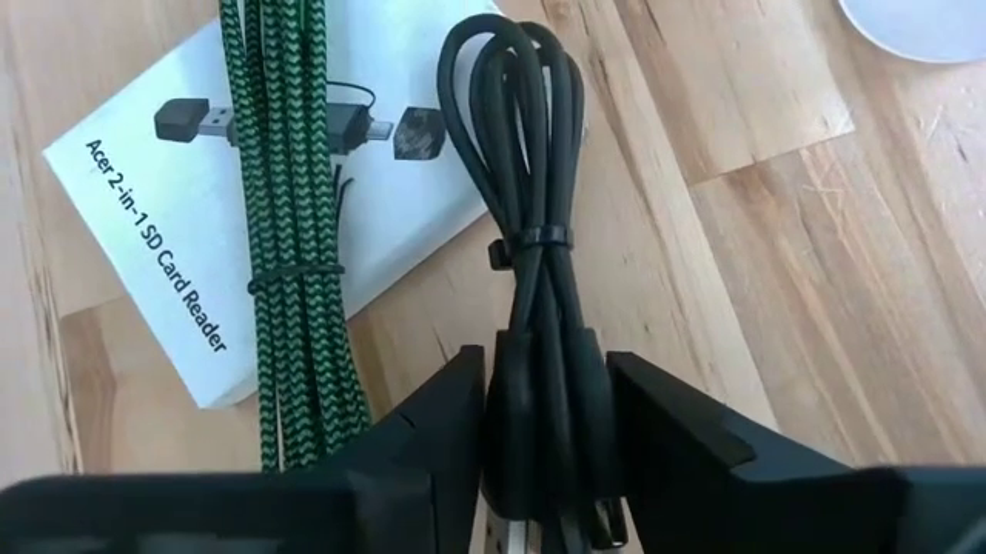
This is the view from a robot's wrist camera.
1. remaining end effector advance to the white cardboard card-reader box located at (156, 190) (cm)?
2.7 centimeters
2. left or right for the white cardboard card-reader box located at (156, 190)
left
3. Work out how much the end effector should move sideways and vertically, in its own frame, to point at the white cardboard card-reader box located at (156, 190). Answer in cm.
left 9.7 centimeters, then up 3.4 centimeters
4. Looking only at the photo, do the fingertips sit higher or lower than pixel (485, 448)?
higher
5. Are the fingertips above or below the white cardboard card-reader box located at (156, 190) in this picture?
below
